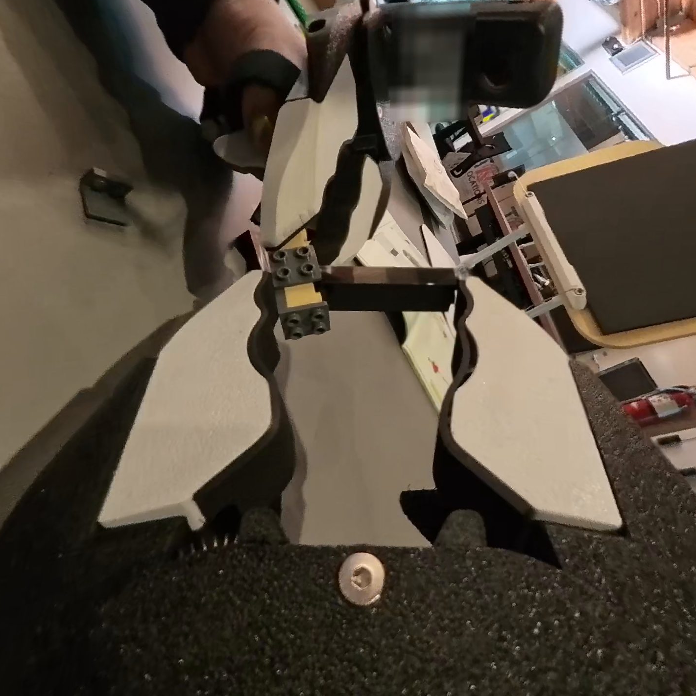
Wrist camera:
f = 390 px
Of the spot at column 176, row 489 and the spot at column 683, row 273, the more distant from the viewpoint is the spot at column 683, row 273.
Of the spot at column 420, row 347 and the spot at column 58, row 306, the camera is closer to the spot at column 58, row 306.
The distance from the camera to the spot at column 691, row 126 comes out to 371 centimeters.
